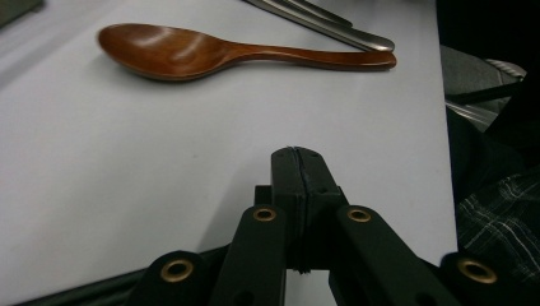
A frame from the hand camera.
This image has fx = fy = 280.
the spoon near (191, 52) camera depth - 0.153 m
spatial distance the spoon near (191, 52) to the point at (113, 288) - 0.118 m
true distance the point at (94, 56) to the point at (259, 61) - 0.096 m
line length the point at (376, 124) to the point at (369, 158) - 0.026 m
